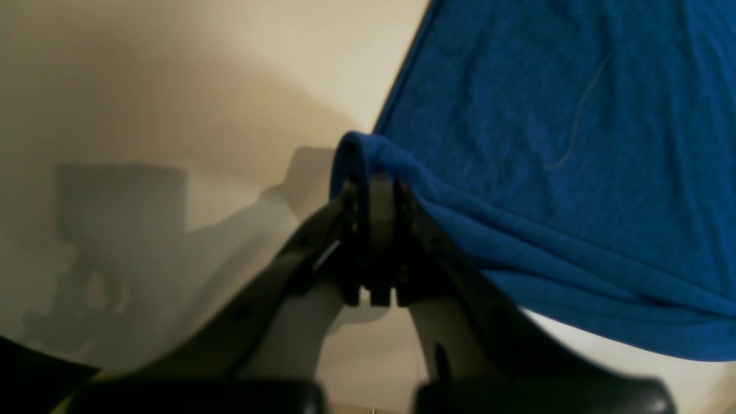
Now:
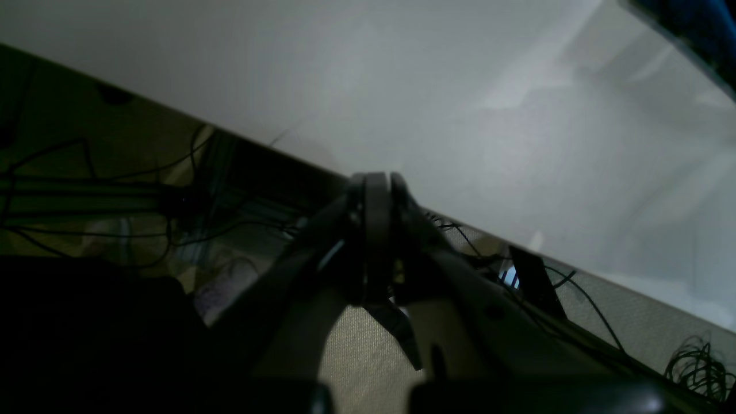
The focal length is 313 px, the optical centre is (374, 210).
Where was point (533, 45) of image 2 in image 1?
[260, 245]
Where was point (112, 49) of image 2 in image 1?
out of view
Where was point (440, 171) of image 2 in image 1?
hidden
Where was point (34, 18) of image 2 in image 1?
out of view
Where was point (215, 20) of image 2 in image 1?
out of view
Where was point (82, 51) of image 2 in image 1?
out of view
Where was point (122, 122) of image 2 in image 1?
out of view
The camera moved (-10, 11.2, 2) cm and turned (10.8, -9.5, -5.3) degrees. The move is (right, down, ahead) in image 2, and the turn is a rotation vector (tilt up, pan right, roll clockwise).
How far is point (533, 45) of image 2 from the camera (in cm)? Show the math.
In image 1: (260, 245)
Lens distortion: small
Corrected for the turn = (260, 245) rotated by (-10.8, 9.5, 5.3) degrees = (308, 295)
Shift in y = 295 - 45 = 250 px
Pixels from centre = 295 - 210 = 85 px
Depth = (focal length · move down - pixels from centre · move ahead) / shift = (313 · 11.2 - 85 · 2) / 250 = (3505.6 - 170) / 250 = 3335.6 / 250 = 13.3 cm
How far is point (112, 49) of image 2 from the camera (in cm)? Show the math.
In image 1: out of view, so can't triangulate
Depth ≈ 13.7 cm
